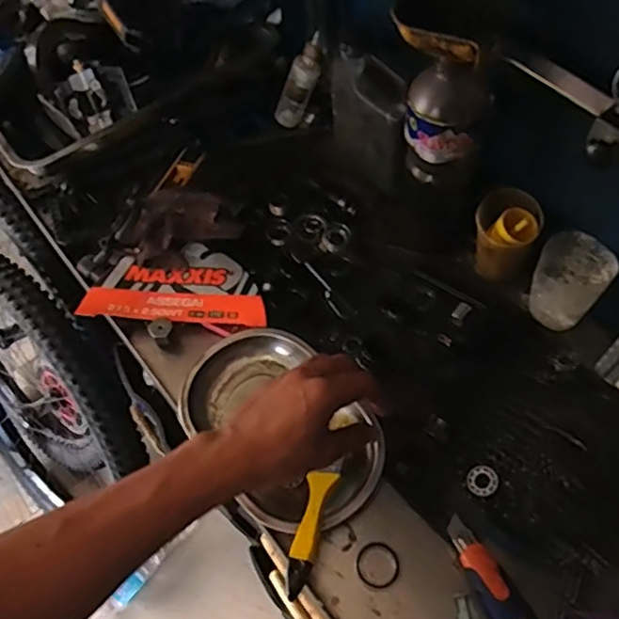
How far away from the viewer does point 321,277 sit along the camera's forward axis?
722mm

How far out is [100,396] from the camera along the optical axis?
0.974m

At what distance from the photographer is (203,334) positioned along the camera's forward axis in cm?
69.6

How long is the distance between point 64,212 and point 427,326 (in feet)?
1.623

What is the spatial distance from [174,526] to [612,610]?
1.278 ft

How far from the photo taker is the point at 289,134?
84.7 centimetres

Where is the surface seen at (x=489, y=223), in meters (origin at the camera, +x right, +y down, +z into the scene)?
(0.197, -0.094, 0.660)

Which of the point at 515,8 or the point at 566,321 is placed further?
the point at 566,321

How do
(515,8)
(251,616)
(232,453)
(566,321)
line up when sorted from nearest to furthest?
(232,453) → (515,8) → (566,321) → (251,616)

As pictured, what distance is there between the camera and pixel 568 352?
0.642m

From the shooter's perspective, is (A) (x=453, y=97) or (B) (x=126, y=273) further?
(B) (x=126, y=273)

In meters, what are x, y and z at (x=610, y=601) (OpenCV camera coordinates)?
(0.264, 0.256, 0.531)

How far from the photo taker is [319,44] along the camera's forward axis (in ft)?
2.503

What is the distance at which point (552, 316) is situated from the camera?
654mm

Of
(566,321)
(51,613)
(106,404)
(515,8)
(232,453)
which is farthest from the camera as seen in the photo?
(106,404)

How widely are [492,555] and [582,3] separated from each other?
0.475m

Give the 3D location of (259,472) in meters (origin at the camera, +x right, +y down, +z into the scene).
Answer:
(-0.037, 0.121, 0.447)

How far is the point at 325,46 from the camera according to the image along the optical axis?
0.758m

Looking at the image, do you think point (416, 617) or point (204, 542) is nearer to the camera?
point (416, 617)

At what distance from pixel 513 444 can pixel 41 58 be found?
71.9cm

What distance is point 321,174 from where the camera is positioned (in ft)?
2.593

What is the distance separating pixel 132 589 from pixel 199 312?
0.936 meters

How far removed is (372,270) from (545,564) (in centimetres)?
36.1
